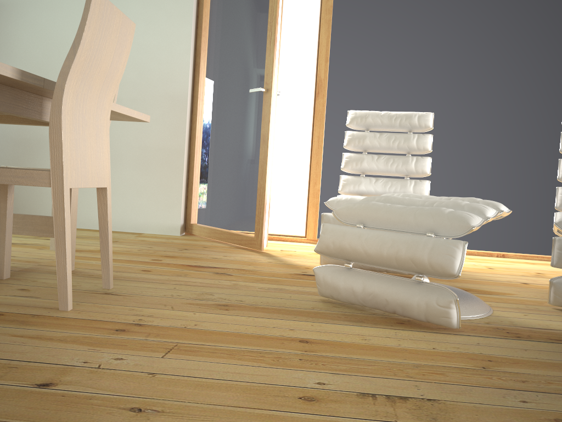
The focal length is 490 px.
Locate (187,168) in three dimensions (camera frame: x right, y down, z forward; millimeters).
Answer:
(-707, -208, 3698)

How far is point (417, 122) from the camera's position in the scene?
10.4 ft

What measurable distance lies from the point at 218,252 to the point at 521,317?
1.69 m

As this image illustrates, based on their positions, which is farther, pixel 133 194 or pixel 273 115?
pixel 133 194

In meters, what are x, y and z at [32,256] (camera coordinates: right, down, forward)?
(-1.24, 0.30, 2.42)

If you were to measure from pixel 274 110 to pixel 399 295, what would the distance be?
1.69 m

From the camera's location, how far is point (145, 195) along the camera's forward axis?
3613 mm

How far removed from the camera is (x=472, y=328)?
1.65 m

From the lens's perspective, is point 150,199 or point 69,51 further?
point 150,199

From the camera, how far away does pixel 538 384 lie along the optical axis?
119cm

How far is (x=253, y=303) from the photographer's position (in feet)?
5.88

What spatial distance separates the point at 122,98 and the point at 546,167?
124 inches

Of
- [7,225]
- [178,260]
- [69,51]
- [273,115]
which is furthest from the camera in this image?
[273,115]

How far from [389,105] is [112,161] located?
211 centimetres

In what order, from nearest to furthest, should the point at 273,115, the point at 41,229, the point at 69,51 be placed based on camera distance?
the point at 69,51, the point at 41,229, the point at 273,115

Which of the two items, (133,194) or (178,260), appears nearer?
(178,260)

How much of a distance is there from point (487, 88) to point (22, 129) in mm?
3475

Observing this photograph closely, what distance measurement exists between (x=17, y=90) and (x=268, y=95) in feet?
5.10

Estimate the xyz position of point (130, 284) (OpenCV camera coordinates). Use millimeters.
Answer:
(-605, 354, 1962)

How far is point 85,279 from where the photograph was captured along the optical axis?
1986mm

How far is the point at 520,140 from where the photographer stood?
3.54 m

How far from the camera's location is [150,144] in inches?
142

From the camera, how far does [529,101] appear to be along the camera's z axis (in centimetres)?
353
